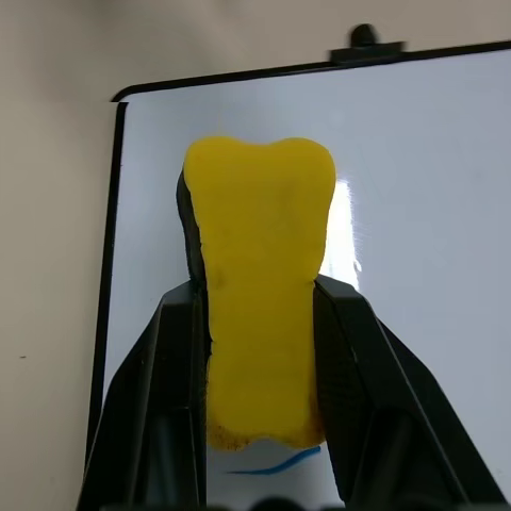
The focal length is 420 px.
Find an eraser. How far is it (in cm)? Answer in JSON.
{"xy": [259, 277], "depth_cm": 8.8}
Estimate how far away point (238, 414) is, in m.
0.085
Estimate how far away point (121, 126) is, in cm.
18.6
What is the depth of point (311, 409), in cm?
8.4
